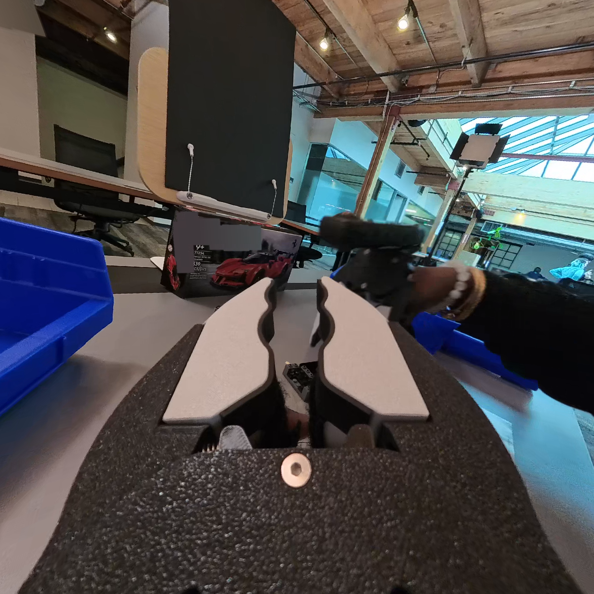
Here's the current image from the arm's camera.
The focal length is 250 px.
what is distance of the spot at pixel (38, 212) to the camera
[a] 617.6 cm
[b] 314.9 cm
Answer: [b] 314.9 cm
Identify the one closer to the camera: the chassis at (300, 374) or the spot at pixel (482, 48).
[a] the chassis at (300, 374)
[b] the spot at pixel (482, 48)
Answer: [a] the chassis at (300, 374)
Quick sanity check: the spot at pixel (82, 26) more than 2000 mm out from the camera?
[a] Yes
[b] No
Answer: [a] Yes
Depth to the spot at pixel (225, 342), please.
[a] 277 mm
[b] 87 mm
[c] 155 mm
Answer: [b] 87 mm
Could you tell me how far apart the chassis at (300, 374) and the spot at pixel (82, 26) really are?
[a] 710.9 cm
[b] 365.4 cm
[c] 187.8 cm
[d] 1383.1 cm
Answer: [a] 710.9 cm
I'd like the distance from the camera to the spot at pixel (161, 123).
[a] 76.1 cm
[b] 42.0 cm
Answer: [b] 42.0 cm
